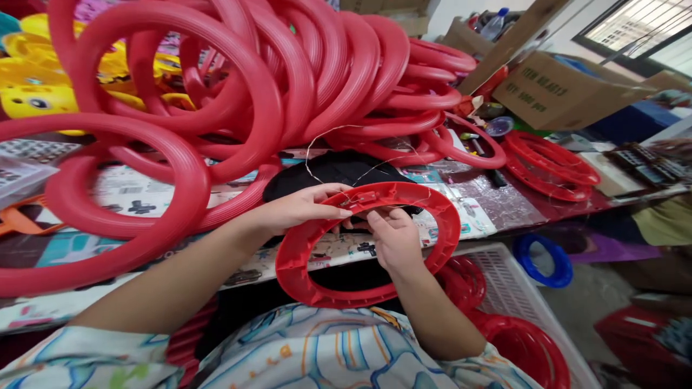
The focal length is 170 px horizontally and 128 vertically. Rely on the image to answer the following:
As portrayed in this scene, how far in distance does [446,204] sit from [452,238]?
91 millimetres

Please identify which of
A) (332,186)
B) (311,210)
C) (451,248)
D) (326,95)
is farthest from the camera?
(451,248)

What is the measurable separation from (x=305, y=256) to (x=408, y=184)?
182mm

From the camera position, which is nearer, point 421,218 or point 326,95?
point 326,95

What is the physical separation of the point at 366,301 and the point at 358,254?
0.11m

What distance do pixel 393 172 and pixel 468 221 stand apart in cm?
20.9

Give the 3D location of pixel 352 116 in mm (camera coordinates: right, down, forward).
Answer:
(4, -163, 274)

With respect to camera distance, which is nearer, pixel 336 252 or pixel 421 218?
pixel 336 252

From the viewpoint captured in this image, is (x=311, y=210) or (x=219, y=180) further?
(x=219, y=180)

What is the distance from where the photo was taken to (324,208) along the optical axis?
190mm

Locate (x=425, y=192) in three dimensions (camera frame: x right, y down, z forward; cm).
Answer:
(10.2, -0.4, 23.7)

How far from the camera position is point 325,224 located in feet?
0.72

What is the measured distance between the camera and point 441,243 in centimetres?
30.3

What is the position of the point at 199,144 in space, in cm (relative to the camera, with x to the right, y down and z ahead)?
(-27.0, -12.0, 31.4)

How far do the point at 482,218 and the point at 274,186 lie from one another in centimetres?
43.1

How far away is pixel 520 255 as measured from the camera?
0.81 meters

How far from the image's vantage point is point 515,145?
49.6cm

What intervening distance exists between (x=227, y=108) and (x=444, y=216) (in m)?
0.40

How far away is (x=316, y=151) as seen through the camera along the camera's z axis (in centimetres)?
38.1

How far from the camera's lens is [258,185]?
29.7 centimetres

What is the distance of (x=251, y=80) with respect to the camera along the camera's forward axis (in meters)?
0.23

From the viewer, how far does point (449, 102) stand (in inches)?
13.46

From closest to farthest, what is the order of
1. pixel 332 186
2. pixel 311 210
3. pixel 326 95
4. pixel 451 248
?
pixel 311 210 < pixel 332 186 < pixel 326 95 < pixel 451 248
